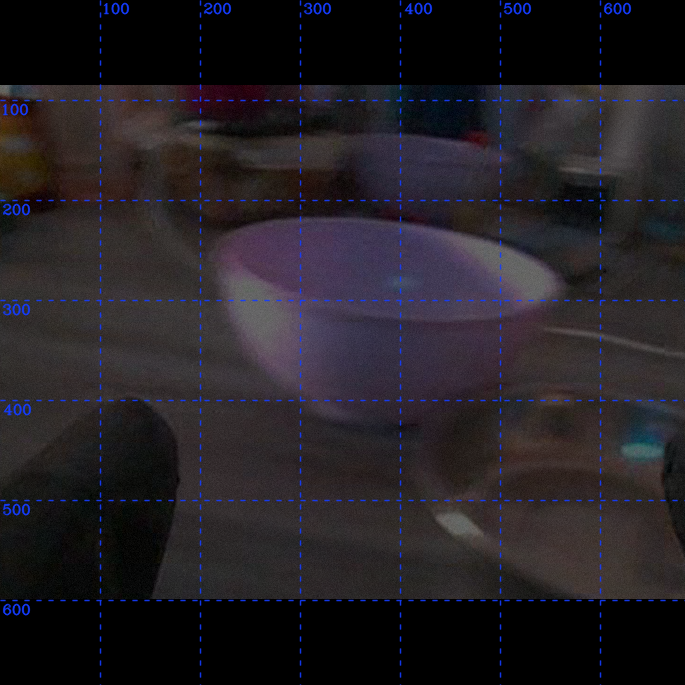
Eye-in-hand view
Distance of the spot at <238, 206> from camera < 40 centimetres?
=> no
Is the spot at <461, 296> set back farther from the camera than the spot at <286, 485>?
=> yes
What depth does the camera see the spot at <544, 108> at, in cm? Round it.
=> That's 65 centimetres.
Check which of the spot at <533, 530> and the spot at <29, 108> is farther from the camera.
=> The more distant is the spot at <29, 108>.
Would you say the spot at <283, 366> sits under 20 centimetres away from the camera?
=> no
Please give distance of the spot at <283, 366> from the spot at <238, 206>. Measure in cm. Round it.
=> I get 32 centimetres.
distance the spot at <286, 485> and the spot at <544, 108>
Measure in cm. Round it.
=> Approximately 48 centimetres.
